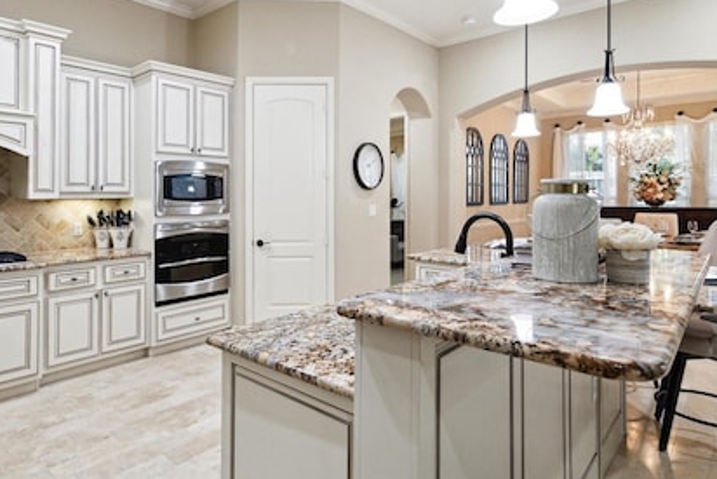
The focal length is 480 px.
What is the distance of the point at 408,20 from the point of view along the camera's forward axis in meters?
4.98

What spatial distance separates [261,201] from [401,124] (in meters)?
5.31

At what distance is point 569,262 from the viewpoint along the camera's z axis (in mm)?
1527

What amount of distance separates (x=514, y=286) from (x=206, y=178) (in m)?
3.22

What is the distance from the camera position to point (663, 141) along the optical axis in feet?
25.8

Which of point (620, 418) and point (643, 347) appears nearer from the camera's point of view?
point (643, 347)

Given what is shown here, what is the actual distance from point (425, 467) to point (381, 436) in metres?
0.11

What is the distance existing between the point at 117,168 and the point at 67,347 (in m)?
1.42

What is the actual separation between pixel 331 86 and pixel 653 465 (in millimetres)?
3425

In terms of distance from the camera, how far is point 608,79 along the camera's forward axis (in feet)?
9.56

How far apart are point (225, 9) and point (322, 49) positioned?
1.01m

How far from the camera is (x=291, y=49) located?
4220mm

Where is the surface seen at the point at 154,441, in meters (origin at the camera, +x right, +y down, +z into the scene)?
(-1.12, 1.09, 2.58)

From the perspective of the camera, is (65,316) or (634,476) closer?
(634,476)

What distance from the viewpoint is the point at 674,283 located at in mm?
1629

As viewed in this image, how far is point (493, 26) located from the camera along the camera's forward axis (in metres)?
5.25

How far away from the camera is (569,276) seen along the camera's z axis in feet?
5.03

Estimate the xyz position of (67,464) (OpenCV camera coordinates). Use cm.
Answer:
(-146, 111, 232)

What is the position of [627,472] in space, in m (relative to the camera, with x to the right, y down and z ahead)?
(1.25, 1.09, 2.56)

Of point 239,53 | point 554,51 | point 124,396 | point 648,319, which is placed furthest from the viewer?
point 554,51

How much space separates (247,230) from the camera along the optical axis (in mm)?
4243

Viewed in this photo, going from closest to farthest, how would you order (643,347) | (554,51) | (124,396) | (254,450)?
1. (643,347)
2. (254,450)
3. (124,396)
4. (554,51)

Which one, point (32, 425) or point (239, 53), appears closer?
point (32, 425)
